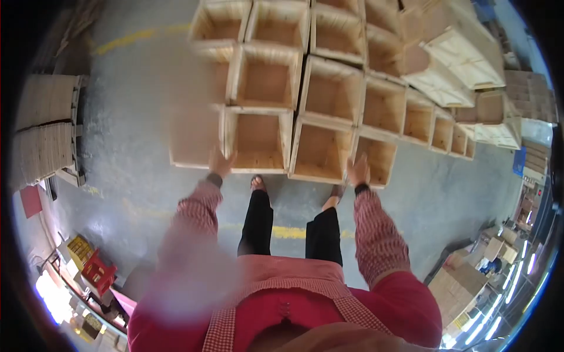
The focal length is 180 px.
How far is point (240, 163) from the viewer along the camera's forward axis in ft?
2.32

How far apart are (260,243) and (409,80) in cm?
99.5

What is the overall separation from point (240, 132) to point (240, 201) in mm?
448

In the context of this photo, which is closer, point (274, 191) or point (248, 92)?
point (248, 92)

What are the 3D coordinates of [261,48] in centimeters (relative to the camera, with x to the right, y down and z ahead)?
(-10.2, -45.3, 57.0)

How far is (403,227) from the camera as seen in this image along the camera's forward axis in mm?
1455

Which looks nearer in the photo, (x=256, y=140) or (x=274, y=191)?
(x=256, y=140)

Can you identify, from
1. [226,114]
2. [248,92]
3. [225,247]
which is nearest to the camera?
[226,114]

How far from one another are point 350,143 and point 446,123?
72.0cm

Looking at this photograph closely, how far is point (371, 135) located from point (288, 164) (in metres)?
0.36

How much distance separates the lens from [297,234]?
120.6 centimetres

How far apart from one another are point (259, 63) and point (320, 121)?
37.8 centimetres

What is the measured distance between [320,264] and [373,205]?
0.30m

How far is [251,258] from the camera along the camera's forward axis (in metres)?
0.58

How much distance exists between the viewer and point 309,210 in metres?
1.18

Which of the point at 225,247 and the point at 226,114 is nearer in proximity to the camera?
the point at 226,114

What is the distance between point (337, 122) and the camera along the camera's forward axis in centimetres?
68.1

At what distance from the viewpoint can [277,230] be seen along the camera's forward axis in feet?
4.00

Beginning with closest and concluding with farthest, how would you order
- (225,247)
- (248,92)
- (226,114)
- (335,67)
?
(226,114), (335,67), (248,92), (225,247)

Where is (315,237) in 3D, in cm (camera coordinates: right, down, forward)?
(13.2, 34.8, 86.2)

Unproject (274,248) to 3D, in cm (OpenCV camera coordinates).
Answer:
(-10.5, 57.3, 119.9)

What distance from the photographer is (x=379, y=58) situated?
0.83 metres

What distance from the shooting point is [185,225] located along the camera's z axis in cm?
31.1
